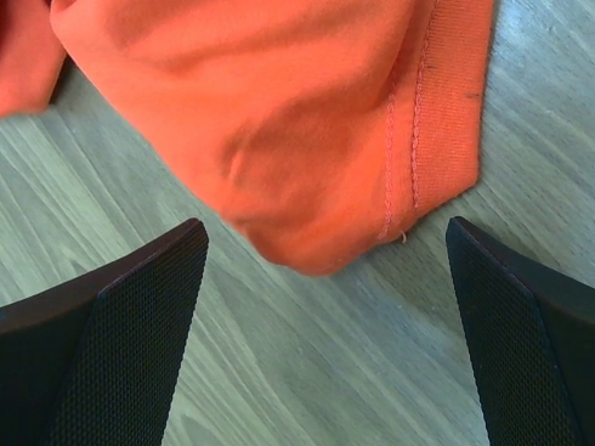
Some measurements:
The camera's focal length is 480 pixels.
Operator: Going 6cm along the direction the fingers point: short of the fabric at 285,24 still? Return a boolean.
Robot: False
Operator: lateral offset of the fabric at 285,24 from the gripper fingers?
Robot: Left by 10mm.
